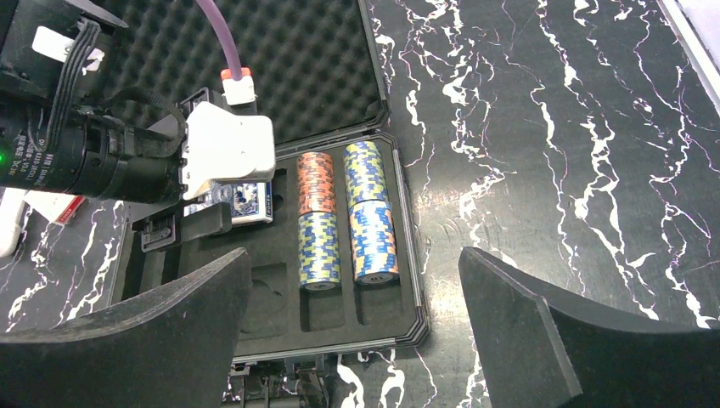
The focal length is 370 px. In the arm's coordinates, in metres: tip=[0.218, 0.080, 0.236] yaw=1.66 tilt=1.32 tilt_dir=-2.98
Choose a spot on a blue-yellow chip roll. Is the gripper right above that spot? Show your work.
Blue-yellow chip roll: pixel (318, 269)
Spot straight below the gripper: (417, 317)
Error right in the picture ≈ -0.080 m
Error up in the picture ≈ 0.043 m
Picture right, in the arm's axes = (cos(yaw), sin(yaw)) = (cos(1.66), sin(1.66)) = (-0.089, 0.996)
Picture up, in the arm's axes = (-sin(yaw), cos(yaw)) = (-0.996, -0.089)
Move = error right × picture right + error up × picture up = -0.080 × (-0.089, 0.996) + 0.043 × (-0.996, -0.089) = (-0.036, -0.084) m
New position = tip + move = (0.218, 0.080) + (-0.036, -0.084) = (0.182, -0.004) m
Length of the move = √((-0.036)² + (-0.084)²) = 0.091 m
Lined up (within 0.02 m)? 0.091 ≥ 0.02, so no
